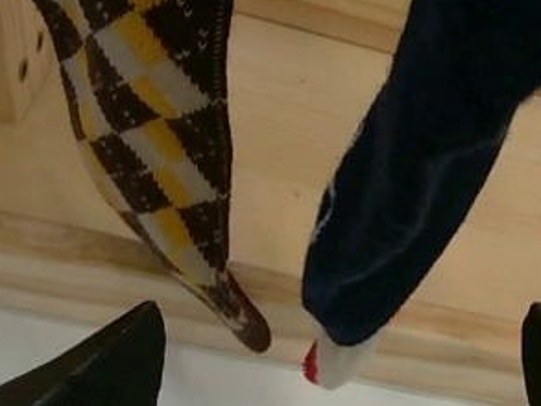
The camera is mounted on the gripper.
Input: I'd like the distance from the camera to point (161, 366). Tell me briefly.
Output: I'd estimate 0.147 meters.
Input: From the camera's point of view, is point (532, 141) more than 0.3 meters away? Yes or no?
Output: Yes
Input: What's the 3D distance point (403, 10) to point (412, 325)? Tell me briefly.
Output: approx 0.217 meters
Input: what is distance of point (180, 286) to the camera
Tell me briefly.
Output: Point (180, 286) sits about 0.275 meters away.
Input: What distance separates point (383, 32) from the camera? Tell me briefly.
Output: I'd estimate 0.434 meters.
